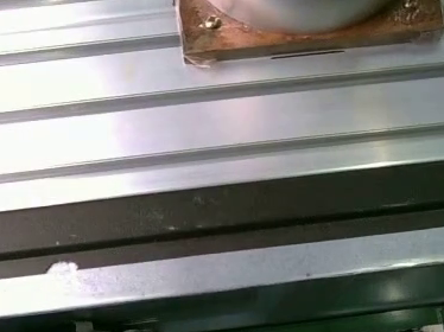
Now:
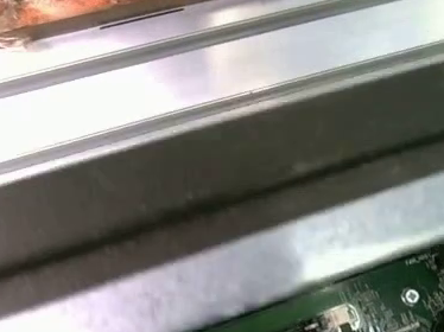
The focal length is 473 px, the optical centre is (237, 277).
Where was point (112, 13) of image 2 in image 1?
[284, 47]
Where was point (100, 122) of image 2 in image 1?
[258, 135]
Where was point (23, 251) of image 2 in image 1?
[321, 211]
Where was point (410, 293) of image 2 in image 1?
out of view
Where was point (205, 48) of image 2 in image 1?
[357, 86]
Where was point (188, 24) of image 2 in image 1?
[344, 64]
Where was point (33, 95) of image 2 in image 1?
[209, 105]
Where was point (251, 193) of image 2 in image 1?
[443, 203]
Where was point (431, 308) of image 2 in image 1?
out of view
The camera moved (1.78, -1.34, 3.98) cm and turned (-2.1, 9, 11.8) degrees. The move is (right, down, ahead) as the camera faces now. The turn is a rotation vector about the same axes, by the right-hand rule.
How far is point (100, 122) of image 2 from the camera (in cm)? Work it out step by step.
Match in image 1: (258, 135)
Lens distortion: small
Without the rotation = (258, 135) rotated by (2.1, -9, -11.8) degrees = (152, 121)
Parallax in x = 152 - 100 = 52 px
Pixels from centre = 152 - 237 = -85 px
Depth = (focal length * move right - pixels from centre * move ahead) / parallax = (473 * 1.78 - (-85) * 3.98) / 52 = (841.94 - (-338.3)) / 52 = 1180.24 / 52 = 22.7 cm
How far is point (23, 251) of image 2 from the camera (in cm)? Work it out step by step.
Match in image 1: (321, 211)
Lens distortion: small
Without the rotation = (321, 211) rotated by (2.1, -9, -11.8) degrees = (230, 186)
Parallax in x = 230 - 23 = 207 px
Pixels from centre = 230 - 237 = -7 px
Depth = (focal length * move right - pixels from centre * move ahead) / parallax = (473 * 1.78 - (-7) * 3.98) / 207 = (841.94 - (-27.86)) / 207 = 869.8 / 207 = 4.2 cm
